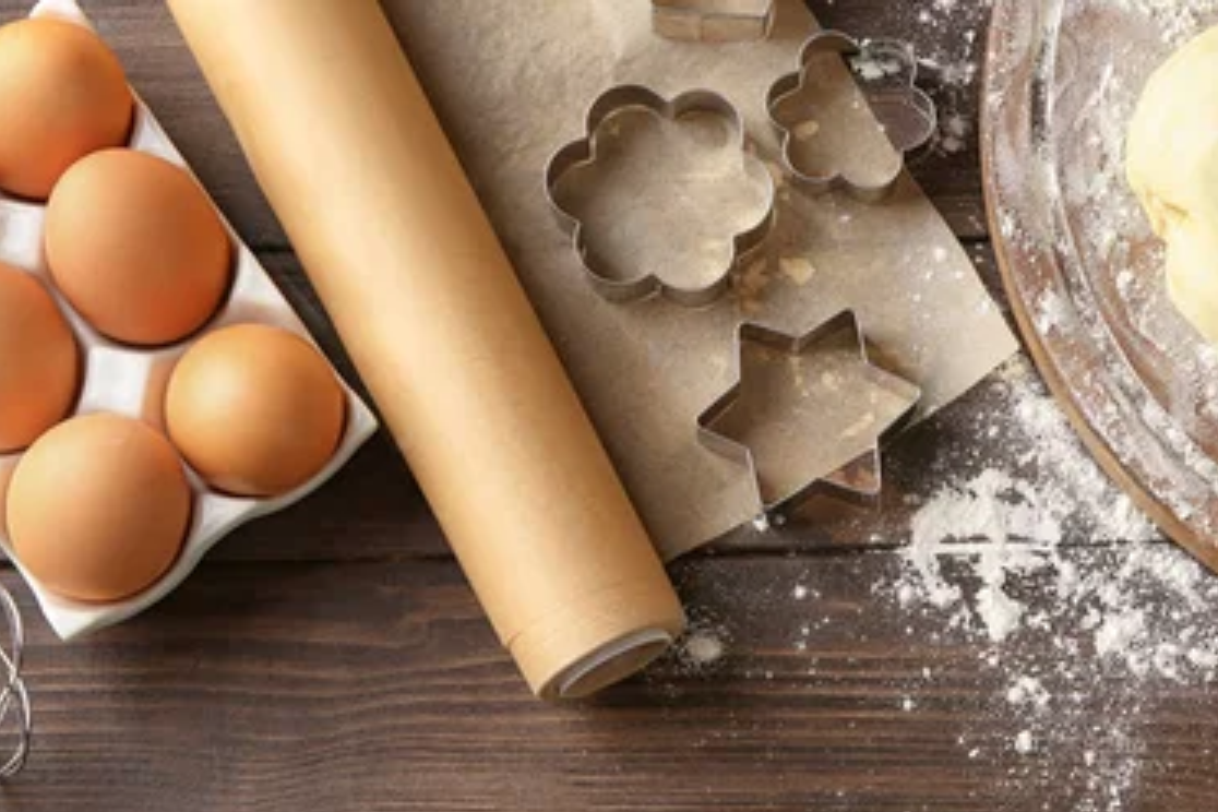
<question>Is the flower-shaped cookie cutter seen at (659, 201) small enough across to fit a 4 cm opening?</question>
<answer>no</answer>
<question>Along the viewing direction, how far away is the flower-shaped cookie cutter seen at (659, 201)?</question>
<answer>71.6 cm</answer>
